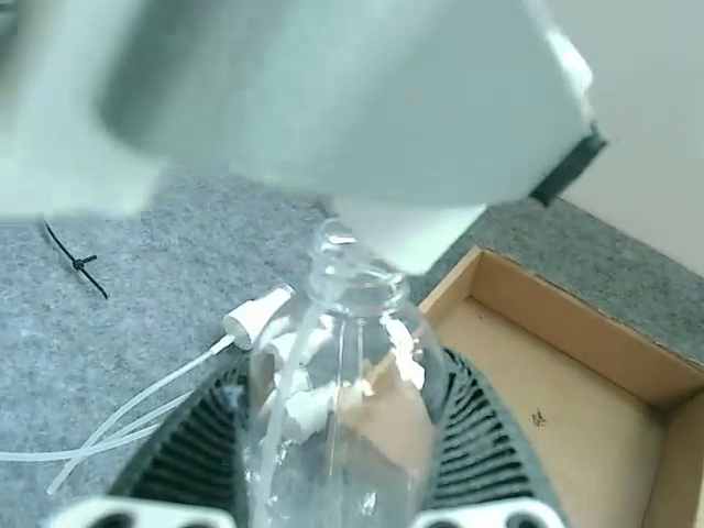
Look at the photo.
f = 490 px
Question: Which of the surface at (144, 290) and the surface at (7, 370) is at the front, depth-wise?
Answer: surface at (7, 370)

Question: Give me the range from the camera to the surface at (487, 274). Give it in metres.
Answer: 0.316

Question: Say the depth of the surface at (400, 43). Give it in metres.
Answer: 0.049

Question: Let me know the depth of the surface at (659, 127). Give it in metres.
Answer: 0.380

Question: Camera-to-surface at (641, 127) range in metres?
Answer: 0.387

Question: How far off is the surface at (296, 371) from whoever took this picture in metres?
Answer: 0.105

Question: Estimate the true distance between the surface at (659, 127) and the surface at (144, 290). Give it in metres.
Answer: 0.384

